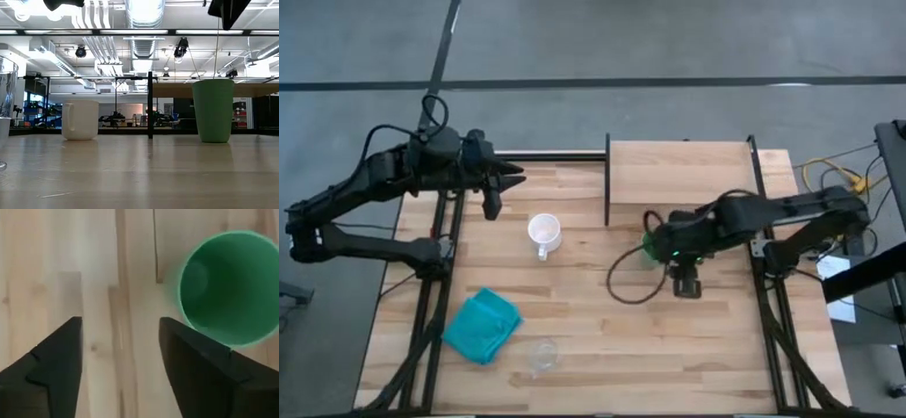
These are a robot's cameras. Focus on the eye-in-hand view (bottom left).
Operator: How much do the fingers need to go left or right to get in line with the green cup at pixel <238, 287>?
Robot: 12.5 cm right
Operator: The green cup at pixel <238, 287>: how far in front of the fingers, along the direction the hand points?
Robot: 15.5 cm
